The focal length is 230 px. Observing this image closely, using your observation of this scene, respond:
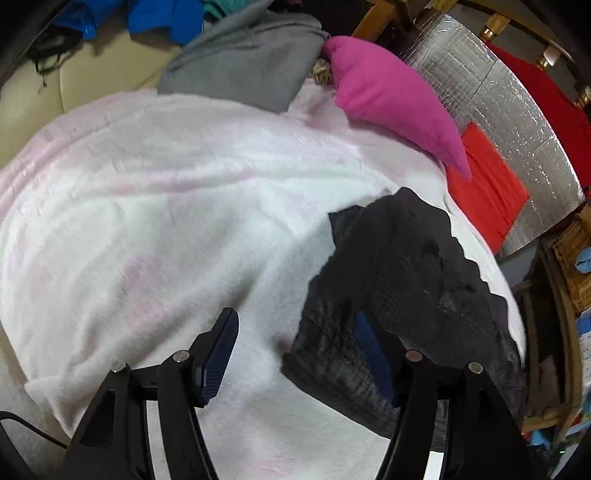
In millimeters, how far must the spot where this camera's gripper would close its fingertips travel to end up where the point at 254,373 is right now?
60

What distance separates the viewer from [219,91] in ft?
0.996

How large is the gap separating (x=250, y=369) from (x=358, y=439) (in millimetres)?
118

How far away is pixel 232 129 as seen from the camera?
277mm

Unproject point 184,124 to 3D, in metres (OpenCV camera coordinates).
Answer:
(-0.152, -0.177, 0.247)

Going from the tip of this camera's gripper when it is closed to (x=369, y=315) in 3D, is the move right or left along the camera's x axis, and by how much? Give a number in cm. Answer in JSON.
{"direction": "right", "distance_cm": 3.6}

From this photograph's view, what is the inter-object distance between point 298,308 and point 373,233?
0.094m

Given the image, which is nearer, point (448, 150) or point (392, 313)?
point (392, 313)

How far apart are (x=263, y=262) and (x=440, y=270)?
188 millimetres

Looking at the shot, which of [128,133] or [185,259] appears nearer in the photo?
[185,259]

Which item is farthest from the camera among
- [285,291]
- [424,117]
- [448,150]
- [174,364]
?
[448,150]

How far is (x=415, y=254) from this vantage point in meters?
0.201

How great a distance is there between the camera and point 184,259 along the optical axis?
0.163m

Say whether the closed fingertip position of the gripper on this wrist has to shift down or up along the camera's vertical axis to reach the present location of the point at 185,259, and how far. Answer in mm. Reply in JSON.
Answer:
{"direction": "up", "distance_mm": 30}

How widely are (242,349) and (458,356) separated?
0.604ft

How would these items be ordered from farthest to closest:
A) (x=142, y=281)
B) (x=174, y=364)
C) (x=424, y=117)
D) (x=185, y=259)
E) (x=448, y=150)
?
(x=448, y=150) > (x=424, y=117) > (x=185, y=259) > (x=142, y=281) > (x=174, y=364)

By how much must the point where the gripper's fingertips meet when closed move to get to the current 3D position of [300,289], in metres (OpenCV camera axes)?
(0.004, -0.004, 0.063)

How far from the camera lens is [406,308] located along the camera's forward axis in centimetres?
16.2

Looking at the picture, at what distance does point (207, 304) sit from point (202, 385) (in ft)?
0.305

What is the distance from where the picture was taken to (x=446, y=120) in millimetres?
334

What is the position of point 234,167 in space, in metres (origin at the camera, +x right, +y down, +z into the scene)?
(-0.063, -0.090, 0.219)

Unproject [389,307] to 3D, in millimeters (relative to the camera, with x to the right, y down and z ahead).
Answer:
(70, 40, 157)

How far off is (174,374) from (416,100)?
0.468 meters

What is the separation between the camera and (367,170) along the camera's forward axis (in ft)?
1.227

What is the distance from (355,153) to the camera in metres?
0.419

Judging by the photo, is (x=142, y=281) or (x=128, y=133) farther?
(x=128, y=133)

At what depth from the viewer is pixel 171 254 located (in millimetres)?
160
